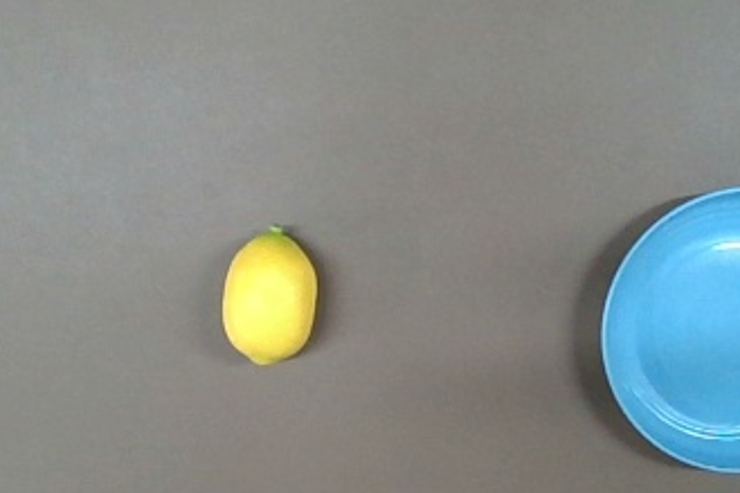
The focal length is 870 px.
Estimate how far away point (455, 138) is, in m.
0.607
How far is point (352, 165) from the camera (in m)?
0.612
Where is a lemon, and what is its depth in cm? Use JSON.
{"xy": [268, 307], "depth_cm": 56.6}
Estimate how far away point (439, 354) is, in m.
0.627
